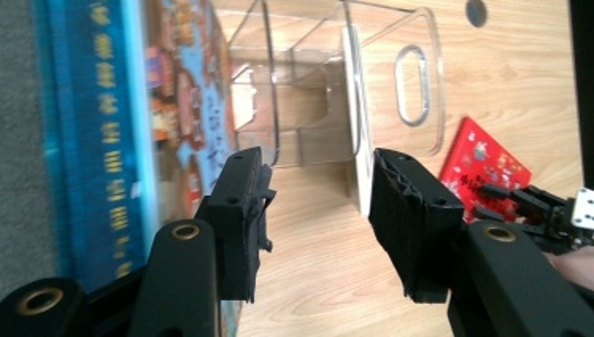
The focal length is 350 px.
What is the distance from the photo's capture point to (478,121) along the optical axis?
0.563m

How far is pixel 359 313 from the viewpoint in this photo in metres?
0.458

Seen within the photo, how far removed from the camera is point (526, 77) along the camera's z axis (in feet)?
2.024

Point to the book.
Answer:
[178, 100]

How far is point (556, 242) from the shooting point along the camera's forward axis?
474 millimetres

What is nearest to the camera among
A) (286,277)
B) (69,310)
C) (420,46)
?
(69,310)

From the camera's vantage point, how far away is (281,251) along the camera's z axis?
1.354 ft

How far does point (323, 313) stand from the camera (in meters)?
0.435

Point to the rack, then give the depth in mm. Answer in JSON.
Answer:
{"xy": [415, 83], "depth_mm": 351}

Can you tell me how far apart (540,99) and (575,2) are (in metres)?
0.333

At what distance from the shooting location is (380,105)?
39.8 centimetres

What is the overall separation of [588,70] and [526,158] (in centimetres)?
37.0

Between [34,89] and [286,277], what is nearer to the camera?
[286,277]

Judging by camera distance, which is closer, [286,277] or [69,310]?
[69,310]

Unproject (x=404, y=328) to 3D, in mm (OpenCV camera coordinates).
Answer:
(151, 226, 490)

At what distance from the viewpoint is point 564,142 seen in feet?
2.164

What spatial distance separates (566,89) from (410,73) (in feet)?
1.642

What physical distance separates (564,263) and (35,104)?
1.205m

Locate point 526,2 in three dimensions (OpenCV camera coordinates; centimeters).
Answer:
(40.4, -29.3, 62.2)
